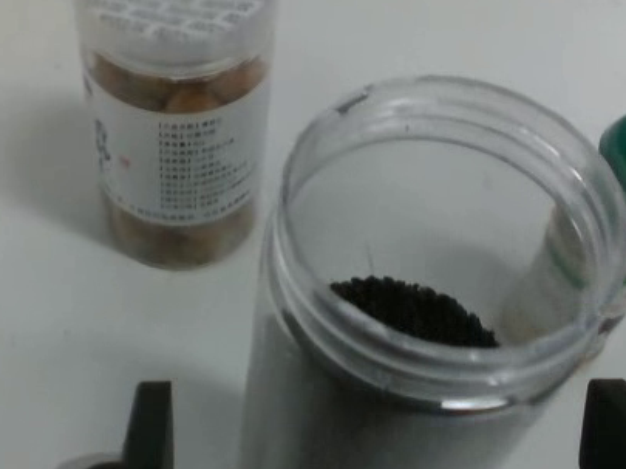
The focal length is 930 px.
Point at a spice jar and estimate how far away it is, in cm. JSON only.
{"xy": [173, 5], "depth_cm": 27.6}
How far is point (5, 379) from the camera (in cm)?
34.1
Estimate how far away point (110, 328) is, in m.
0.35
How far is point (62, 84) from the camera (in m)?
0.42
